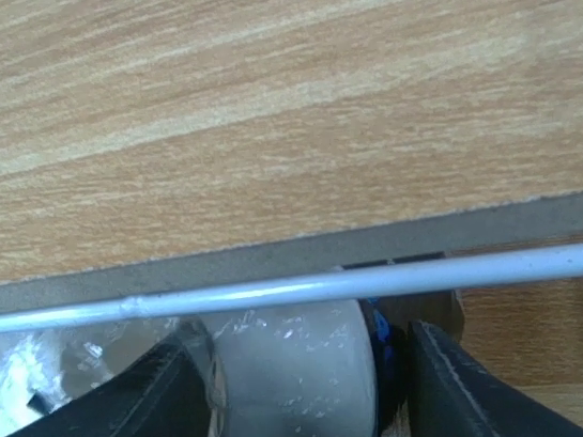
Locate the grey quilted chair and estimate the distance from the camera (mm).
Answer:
I can't spot any grey quilted chair.
